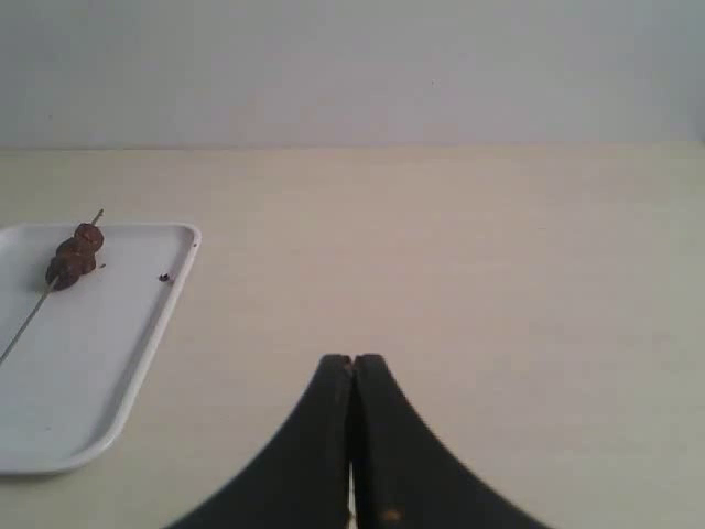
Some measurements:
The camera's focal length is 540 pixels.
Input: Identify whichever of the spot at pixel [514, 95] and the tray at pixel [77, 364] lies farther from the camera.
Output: the spot at pixel [514, 95]
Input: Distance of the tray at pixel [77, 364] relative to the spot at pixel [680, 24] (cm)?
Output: 63.7 cm
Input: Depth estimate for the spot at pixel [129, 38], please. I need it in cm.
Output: 59.7 cm
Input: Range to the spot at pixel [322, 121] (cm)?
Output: 65.0 cm
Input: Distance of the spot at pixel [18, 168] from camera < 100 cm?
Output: yes
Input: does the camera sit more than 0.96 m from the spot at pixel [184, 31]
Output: no
